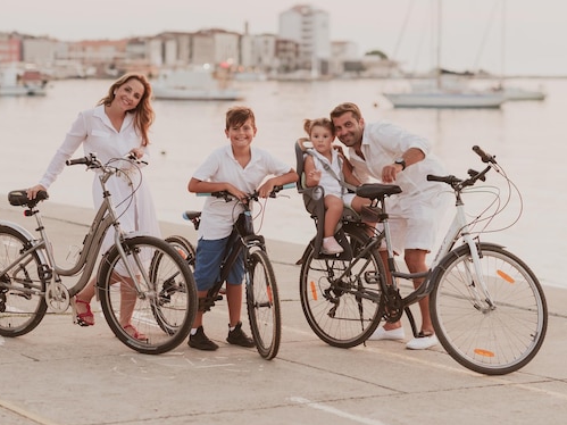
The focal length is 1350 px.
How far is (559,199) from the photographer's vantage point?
1156 inches

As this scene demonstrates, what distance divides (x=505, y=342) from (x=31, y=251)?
2.68 metres

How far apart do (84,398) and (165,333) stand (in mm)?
1397

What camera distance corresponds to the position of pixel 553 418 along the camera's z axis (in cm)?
590

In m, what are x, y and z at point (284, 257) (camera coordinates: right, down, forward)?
(0.01, 0.38, 11.59)

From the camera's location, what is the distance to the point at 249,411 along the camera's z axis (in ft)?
19.4

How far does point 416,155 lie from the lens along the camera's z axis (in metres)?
7.54

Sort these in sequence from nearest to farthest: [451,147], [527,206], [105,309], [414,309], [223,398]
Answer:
1. [223,398]
2. [105,309]
3. [414,309]
4. [527,206]
5. [451,147]

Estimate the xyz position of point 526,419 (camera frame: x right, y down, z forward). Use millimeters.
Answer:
(1054, 899, 5862)

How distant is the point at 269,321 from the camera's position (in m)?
7.12

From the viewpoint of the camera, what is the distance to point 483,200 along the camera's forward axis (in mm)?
26379

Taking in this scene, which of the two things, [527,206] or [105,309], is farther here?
[527,206]

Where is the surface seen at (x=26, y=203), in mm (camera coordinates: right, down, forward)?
(-1443, -48, 7612)

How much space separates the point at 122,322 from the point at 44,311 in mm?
463

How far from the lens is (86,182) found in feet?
99.5

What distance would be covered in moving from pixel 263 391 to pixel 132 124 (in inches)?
84.0

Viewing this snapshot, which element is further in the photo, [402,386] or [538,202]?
[538,202]

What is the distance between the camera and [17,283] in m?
7.73

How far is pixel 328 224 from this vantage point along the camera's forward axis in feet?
24.8

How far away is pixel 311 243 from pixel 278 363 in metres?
0.88

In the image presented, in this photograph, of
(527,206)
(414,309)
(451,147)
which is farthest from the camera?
(451,147)

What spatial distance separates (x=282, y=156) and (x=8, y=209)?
36.1 meters

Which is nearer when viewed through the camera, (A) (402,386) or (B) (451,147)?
(A) (402,386)
